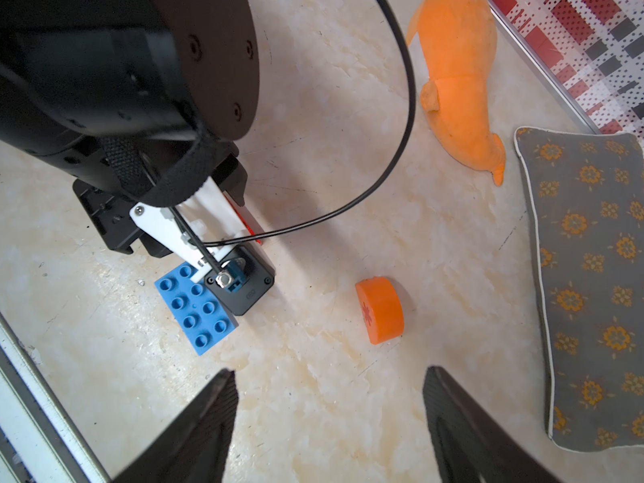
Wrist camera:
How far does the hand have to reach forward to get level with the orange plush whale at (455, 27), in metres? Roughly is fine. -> Roughly 0.30 metres.
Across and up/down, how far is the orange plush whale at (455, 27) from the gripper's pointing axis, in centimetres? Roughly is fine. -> Aligning the claw with the orange plush whale at (455, 27) in the end effector's frame takes 14 centimetres to the right and 15 centimetres up.
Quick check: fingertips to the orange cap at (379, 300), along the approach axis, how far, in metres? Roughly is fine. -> Roughly 0.16 metres ahead of the tips.
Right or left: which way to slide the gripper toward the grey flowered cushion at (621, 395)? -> Right.
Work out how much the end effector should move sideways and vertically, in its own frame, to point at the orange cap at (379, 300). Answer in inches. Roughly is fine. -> The alignment correction needed for the orange cap at (379, 300) in the tool frame is 2 inches to the right and 4 inches down.
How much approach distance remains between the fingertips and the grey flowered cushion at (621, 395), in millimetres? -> Estimated 130 millimetres.
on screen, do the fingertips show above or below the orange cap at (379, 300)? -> The fingertips appear below the orange cap at (379, 300) in the picture.
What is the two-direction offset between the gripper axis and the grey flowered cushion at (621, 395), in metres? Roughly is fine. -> Shift 0.31 metres to the right and 0.18 metres down.
